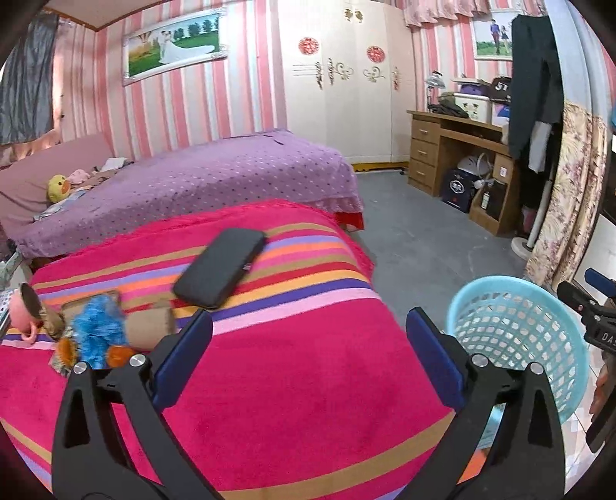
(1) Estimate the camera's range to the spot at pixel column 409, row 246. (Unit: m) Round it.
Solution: 1.25 m
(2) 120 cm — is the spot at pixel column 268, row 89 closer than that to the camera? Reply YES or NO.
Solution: NO
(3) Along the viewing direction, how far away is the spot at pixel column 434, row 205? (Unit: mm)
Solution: 1718 mm
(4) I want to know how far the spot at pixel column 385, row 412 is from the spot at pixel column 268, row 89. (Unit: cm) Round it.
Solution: 302 cm
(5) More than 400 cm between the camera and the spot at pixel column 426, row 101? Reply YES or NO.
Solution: NO
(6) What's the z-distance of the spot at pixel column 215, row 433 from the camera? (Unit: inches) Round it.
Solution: 5 in
